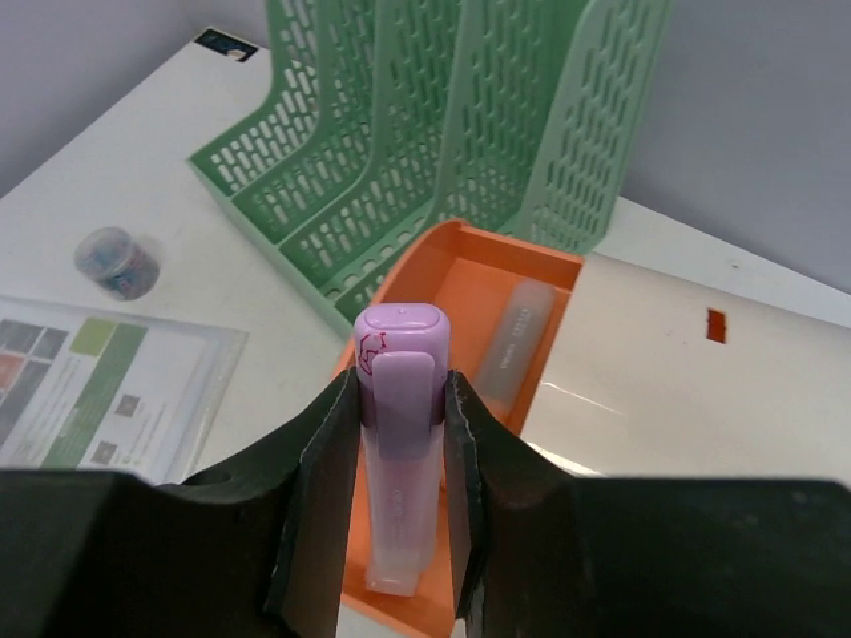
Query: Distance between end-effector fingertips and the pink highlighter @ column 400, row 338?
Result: 25 millimeters
